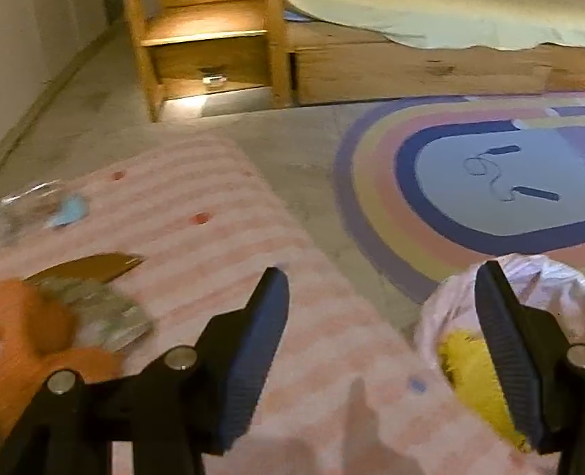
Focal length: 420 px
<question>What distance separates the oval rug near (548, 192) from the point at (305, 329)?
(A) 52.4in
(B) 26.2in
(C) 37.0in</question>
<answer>(C)</answer>
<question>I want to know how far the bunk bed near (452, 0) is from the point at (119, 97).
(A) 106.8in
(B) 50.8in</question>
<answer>(B)</answer>
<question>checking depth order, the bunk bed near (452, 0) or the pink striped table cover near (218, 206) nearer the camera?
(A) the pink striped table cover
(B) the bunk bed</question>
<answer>(A)</answer>
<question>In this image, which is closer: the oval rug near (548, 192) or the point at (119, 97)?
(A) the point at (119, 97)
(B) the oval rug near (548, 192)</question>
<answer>(B)</answer>
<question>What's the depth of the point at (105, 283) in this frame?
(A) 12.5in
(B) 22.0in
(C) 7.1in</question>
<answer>(A)</answer>
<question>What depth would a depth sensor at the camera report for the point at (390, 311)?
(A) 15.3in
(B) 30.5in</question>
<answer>(B)</answer>
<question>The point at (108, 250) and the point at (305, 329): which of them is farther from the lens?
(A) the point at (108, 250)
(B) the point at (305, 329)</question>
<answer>(A)</answer>
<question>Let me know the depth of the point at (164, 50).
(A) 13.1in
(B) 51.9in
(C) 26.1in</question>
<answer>(B)</answer>
